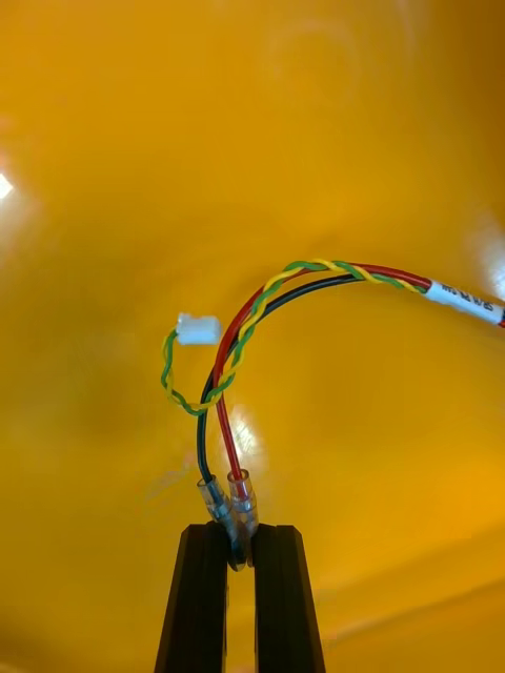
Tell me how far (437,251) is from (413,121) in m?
0.031

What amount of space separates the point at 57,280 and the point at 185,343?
36 millimetres

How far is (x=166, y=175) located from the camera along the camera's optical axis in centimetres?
9.3

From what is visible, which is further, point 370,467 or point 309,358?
point 370,467

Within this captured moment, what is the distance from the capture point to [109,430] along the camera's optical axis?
0.130m

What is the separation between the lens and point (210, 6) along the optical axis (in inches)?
3.05

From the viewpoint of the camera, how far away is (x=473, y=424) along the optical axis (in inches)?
5.21

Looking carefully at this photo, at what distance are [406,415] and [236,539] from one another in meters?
0.064

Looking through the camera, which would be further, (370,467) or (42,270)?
(370,467)

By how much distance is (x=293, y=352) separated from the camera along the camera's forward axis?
11.7 centimetres

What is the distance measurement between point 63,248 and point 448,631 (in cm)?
22.0

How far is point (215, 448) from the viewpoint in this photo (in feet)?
0.444

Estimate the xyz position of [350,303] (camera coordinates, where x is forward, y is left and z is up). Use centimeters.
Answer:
(11.0, -2.8, 0.9)

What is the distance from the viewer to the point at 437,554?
0.551ft

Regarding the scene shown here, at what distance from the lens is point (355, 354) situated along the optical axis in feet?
0.386

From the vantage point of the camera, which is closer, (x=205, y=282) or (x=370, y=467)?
(x=205, y=282)

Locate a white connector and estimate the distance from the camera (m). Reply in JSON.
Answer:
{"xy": [198, 329], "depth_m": 0.109}

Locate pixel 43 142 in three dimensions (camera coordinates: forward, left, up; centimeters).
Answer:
(8.8, 4.3, 4.2)
